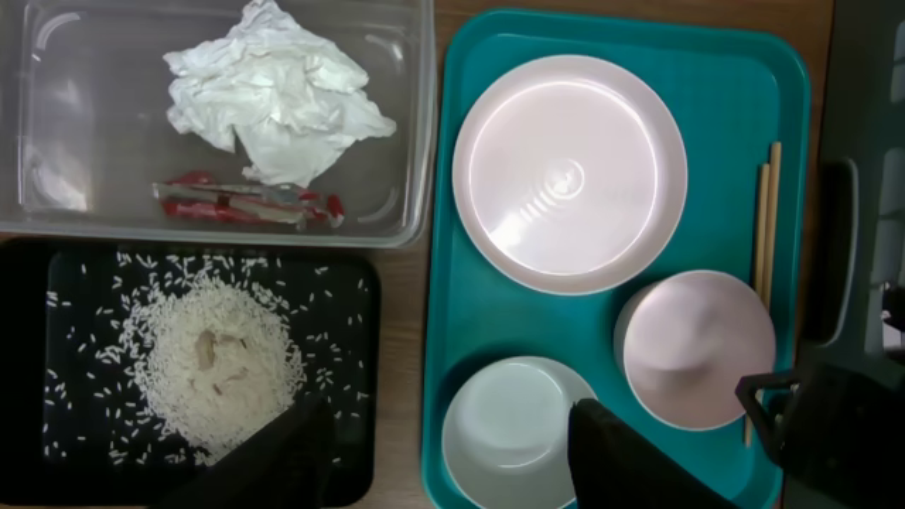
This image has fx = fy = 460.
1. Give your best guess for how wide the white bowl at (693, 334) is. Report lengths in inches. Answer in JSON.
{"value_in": 5}
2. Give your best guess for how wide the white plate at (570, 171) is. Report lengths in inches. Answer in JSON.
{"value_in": 7}
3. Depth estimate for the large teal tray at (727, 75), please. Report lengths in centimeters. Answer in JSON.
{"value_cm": 39}
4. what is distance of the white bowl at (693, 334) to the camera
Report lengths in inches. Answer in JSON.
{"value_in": 15}
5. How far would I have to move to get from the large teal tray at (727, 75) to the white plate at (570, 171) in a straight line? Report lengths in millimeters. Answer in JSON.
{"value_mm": 162}
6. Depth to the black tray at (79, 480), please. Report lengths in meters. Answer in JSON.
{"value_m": 0.35}
